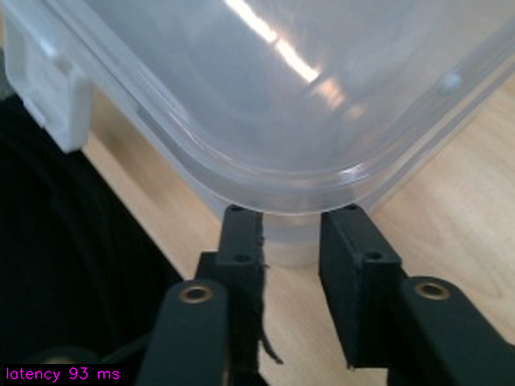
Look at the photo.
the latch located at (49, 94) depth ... 19.7 cm.
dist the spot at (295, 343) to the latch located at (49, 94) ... 18.0 cm.
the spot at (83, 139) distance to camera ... 19.2 cm.
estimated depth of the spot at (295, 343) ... 20.3 cm.
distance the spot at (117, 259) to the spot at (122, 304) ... 2.9 cm.
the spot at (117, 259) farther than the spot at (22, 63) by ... 4.5 cm.
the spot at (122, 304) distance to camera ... 23.8 cm.
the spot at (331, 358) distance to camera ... 19.8 cm.
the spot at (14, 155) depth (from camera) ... 26.6 cm.
